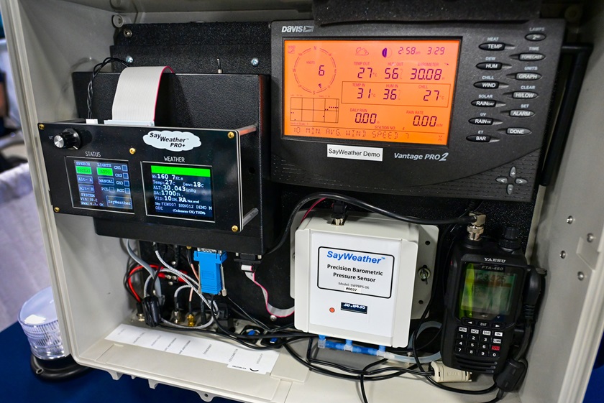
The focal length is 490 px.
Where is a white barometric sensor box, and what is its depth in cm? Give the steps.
Pixel: (362, 277)
Edges: (293, 286), (433, 267)
Apparent size = √((433 − 293)² + (286 − 267)²) = 141 px
Real size ≈ 14.6 cm
Distance = focal length × real size ÷ apparent size = 490 × 14.6 ÷ 141 = 50.7 cm
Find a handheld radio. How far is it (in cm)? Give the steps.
Pixel: (482, 299)
Edges: (472, 371), (484, 216)
Apparent size = √((484 − 472)² + (371 − 216)²) = 155 px
Real size ≈ 15.1 cm
Distance = focal length × real size ÷ apparent size = 490 × 15.1 ÷ 155 = 47.7 cm
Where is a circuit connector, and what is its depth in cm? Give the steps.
Pixel: (210, 270)
Edges: (208, 251), (213, 294)
Apparent size = √((213 − 208)² + (294 − 251)²) = 43 px
Real size ≈ 5.1 cm
Distance = focal length × real size ÷ apparent size = 490 × 5.1 ÷ 43 = 58.1 cm
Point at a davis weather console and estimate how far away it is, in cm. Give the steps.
Pixel: (414, 106)
Edges: (274, 108), (548, 104)
Apparent size = √((548 − 274)² + (108 − 104)²) = 274 px
Real size ≈ 25.1 cm
Distance = focal length × real size ÷ apparent size = 490 × 25.1 ÷ 274 = 44.9 cm
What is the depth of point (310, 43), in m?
0.453
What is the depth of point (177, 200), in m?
0.480
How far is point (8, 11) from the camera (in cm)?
46.5
